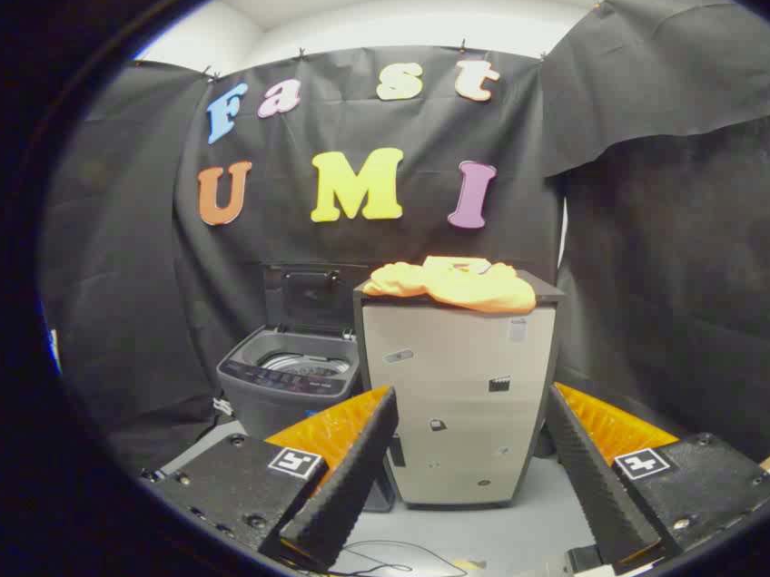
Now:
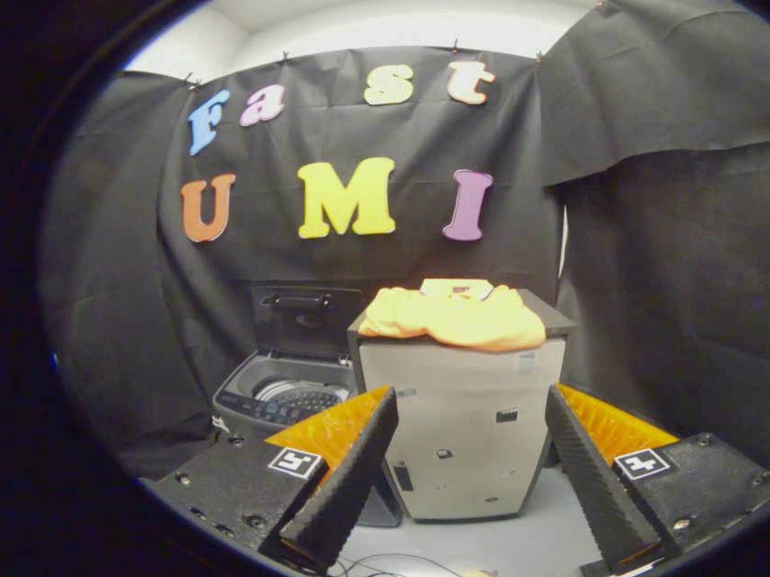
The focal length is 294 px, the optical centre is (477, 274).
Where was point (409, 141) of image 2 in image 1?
[418, 133]
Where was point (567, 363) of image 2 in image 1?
[558, 336]
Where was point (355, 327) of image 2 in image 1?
[360, 288]
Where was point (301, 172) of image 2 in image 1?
[314, 160]
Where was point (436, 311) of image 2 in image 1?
[435, 276]
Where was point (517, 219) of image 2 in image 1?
[518, 209]
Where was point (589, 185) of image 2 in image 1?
[588, 179]
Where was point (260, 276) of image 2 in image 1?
[270, 258]
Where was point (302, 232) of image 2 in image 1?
[314, 216]
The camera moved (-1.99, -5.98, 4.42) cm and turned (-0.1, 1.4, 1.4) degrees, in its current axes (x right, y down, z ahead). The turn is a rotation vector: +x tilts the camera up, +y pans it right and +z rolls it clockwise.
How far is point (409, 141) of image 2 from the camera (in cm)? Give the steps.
Match in image 1: (418, 133)
Lens distortion: too large to triangulate
Depth by eye ≈ 93.3 cm
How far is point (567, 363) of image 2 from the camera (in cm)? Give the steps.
Match in image 1: (558, 336)
Lens distortion: too large to triangulate
Depth by eye ≈ 47.3 cm
